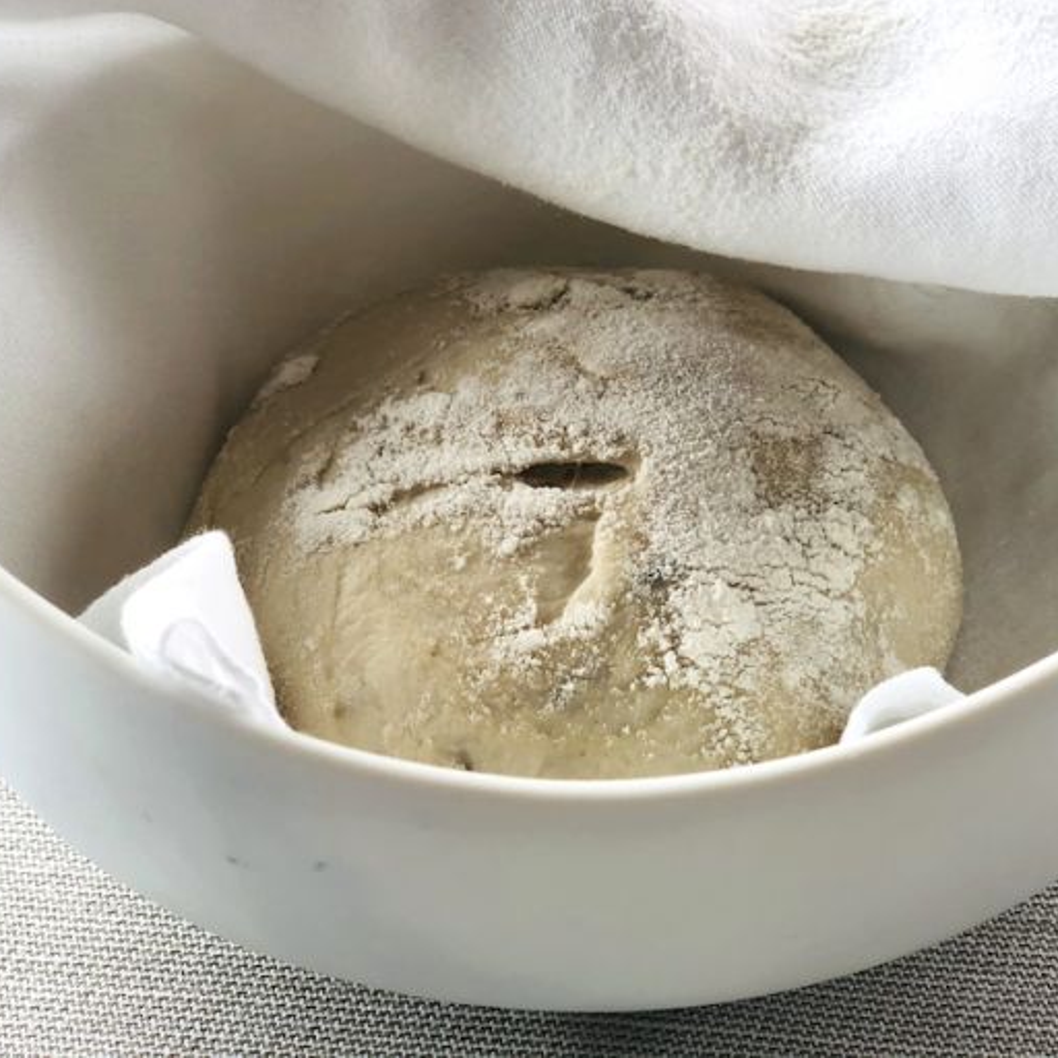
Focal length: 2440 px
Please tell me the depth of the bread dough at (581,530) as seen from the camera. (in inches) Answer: 18.9 in
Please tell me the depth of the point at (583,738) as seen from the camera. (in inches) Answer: 17.7 in
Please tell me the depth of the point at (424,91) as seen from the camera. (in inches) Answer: 19.4 in
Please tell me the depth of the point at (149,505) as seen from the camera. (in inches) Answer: 20.4 in
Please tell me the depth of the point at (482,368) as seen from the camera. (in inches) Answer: 20.2 in
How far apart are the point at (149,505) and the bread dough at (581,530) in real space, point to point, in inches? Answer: 4.0 in
